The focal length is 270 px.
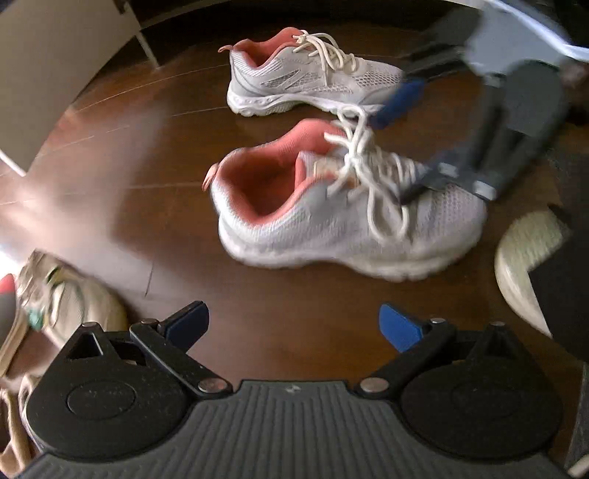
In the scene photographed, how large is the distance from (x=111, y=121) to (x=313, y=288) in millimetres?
478

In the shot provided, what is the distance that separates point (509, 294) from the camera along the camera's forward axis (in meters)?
0.192

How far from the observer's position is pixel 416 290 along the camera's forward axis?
0.731 feet

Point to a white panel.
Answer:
[55,66]

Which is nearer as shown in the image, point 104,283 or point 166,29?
point 104,283

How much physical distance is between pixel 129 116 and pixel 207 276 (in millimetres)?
357

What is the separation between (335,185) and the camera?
17.2 cm

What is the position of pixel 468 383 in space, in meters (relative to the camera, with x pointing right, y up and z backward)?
(0.042, -0.034, -0.052)

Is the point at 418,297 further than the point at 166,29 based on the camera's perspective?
No

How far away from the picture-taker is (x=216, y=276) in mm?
250

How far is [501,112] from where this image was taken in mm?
96

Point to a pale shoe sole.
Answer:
(526, 258)

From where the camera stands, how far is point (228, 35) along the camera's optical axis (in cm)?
46.0

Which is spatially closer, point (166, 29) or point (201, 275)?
point (201, 275)

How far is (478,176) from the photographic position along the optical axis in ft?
0.380

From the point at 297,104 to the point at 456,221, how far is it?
0.817 feet

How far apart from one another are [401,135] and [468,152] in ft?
0.639

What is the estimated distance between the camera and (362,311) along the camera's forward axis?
0.223m

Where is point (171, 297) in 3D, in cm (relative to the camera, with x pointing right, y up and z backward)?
(-12.2, -5.2, -24.7)
